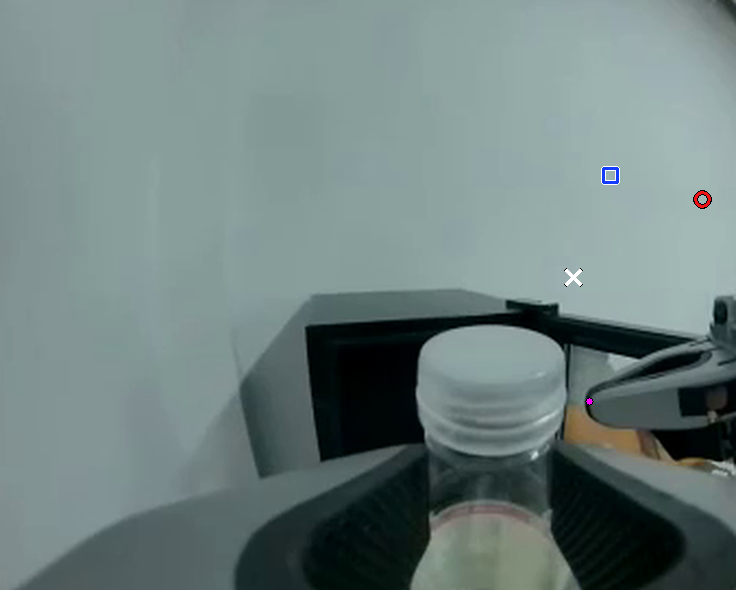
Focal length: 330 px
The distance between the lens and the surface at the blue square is 32 inches.
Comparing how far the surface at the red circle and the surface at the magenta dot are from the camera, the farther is the surface at the red circle.
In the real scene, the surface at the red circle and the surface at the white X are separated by 34 inches, point to point.
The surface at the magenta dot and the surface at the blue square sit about 40 inches from each other.
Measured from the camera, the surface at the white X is 34 inches away.
